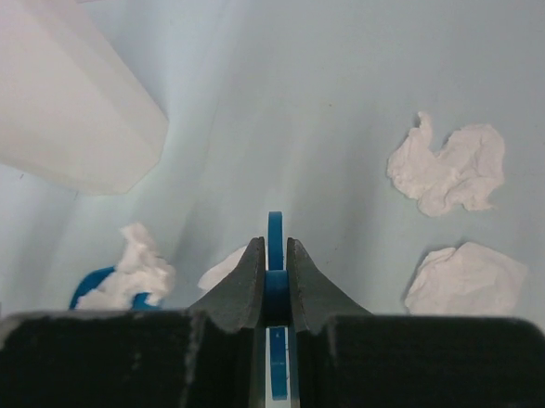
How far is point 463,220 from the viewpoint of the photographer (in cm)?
31.8

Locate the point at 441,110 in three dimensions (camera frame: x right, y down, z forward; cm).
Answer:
(17.2, -9.5, 36.5)

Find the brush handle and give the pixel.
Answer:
(275, 231)

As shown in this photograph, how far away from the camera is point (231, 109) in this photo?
0.471 m

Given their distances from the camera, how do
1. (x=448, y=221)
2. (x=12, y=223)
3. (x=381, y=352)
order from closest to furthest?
(x=381, y=352), (x=448, y=221), (x=12, y=223)

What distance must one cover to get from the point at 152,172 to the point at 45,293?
20.8cm

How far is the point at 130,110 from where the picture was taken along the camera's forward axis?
421mm

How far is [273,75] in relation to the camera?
466mm

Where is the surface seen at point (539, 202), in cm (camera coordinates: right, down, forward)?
(22.8, -0.1, 30.2)

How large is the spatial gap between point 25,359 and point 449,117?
0.396m

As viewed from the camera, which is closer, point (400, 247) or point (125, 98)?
point (400, 247)

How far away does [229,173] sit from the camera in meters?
0.433

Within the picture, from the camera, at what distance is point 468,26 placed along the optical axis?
0.390 meters

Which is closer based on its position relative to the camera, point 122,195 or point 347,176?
point 347,176

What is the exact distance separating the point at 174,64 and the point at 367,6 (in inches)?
11.25

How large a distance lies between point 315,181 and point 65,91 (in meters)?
0.259

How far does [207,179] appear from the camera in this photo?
44.3 cm

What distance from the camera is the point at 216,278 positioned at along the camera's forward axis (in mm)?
388
